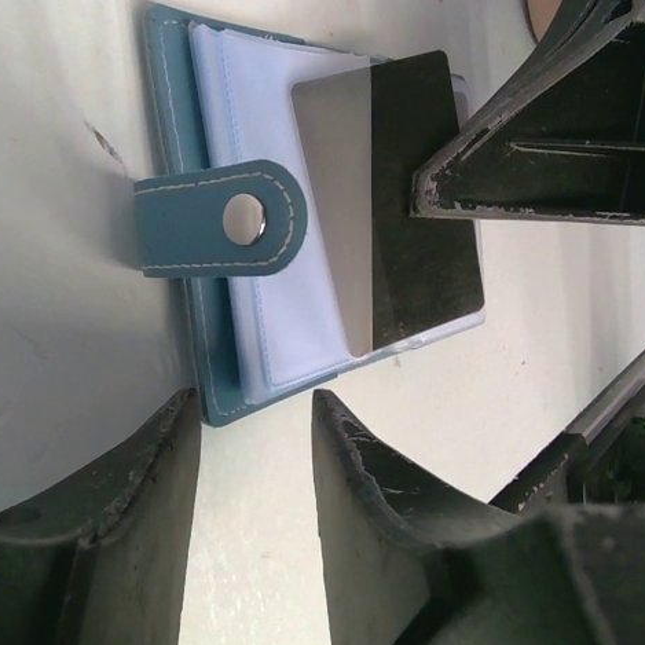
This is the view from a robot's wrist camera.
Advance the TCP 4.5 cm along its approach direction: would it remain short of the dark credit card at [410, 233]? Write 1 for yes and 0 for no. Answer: 1
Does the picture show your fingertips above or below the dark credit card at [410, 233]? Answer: below
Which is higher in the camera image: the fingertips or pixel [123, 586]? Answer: the fingertips
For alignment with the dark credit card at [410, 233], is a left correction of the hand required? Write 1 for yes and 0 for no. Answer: 0
